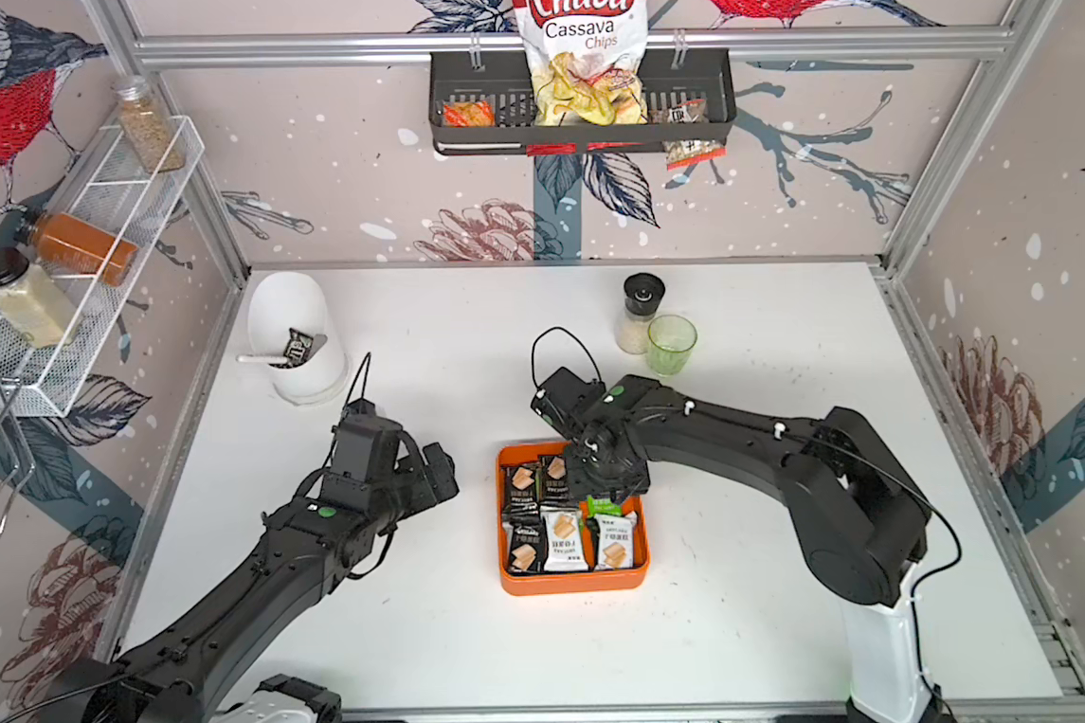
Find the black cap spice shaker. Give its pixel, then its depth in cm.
(644, 294), 103.1 cm
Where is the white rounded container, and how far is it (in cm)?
(290, 326), 105.9 cm
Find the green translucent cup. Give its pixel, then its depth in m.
(671, 339), 1.073 m
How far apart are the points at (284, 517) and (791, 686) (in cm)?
60.9
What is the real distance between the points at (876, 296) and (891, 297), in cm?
3.5
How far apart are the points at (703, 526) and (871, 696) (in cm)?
31.1
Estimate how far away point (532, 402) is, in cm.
79.1
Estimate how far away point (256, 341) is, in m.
0.978
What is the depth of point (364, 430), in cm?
67.3
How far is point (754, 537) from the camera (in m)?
0.906
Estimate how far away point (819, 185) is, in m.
1.179
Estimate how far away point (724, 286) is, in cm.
119.6
